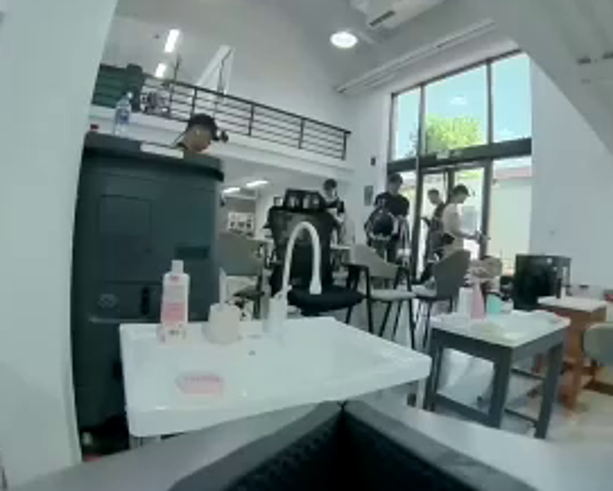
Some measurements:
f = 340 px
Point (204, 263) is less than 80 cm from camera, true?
no
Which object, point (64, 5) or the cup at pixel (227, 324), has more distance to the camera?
the cup at pixel (227, 324)
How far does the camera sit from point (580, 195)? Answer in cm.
380.3 cm
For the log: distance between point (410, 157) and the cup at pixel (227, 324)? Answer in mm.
6293 mm
